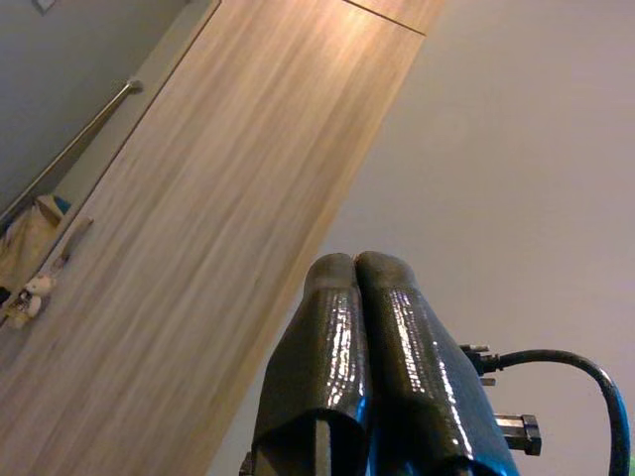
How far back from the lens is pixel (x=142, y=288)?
About 32.1 inches from the camera.
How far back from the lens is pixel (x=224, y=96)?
About 36.7 inches from the camera.
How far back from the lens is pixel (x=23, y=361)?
About 30.0 inches from the camera.
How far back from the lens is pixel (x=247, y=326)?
About 32.1 inches from the camera.
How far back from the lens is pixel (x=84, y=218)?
About 32.9 inches from the camera.
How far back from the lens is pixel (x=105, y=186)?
About 33.7 inches from the camera.
